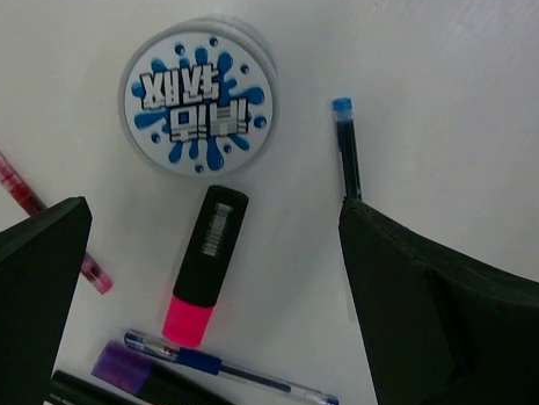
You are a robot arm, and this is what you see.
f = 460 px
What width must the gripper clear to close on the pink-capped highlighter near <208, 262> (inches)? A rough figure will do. approx. 1 in
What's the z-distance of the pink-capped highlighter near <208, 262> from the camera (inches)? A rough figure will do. approx. 10 in
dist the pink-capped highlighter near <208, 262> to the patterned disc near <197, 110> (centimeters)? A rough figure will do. approx. 12 cm
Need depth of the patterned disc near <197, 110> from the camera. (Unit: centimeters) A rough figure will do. approx. 18 cm
